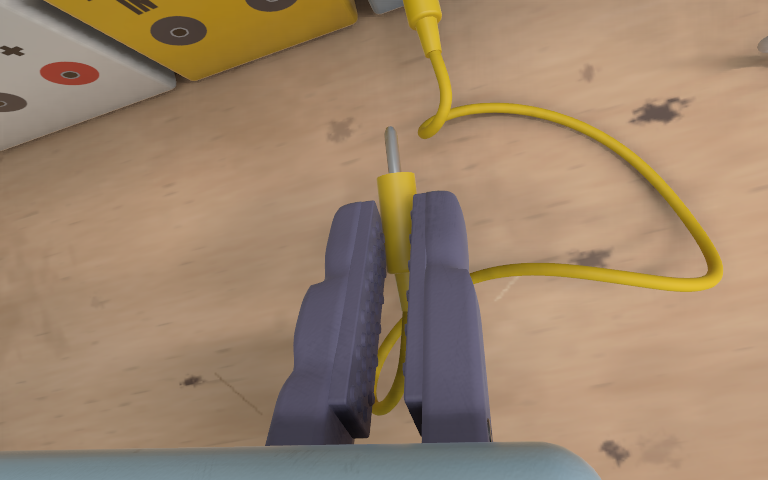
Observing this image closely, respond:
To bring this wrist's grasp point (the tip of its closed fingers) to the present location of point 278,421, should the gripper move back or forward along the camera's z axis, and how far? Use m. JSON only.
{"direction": "back", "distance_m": 0.042}

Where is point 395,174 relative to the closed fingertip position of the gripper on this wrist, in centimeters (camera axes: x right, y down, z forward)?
(-0.6, -1.1, -0.3)

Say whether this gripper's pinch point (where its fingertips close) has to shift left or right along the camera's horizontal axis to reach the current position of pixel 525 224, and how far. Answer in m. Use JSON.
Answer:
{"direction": "right", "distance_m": 0.044}

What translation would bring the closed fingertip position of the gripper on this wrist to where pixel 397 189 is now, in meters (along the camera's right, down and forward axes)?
(-0.005, -0.007, -0.003)

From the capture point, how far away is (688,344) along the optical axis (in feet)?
0.504

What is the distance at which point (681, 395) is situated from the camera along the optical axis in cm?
15.4

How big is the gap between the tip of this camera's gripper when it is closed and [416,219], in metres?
0.013

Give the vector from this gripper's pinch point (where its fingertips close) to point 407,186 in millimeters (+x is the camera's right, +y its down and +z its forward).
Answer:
(-2, -8, -2)

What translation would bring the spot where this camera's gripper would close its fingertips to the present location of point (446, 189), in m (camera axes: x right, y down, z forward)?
(0.015, -0.013, 0.053)

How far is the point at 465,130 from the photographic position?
0.170 m

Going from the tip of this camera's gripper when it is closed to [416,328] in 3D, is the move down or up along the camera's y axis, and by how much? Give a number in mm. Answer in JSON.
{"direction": "down", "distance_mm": 23}

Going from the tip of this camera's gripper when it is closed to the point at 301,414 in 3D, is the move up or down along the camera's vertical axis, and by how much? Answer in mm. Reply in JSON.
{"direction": "down", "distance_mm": 36}

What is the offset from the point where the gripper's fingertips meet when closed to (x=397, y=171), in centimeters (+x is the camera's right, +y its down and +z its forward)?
(-0.5, -1.2, 0.1)

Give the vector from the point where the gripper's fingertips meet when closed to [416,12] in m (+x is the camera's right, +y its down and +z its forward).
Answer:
(0.001, -0.061, 0.014)

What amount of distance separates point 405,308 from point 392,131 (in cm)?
4.7

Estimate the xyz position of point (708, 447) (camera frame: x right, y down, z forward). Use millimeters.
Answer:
(111, 71, 152)

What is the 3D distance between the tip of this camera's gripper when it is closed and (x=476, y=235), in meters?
0.057

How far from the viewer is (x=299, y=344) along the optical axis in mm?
87
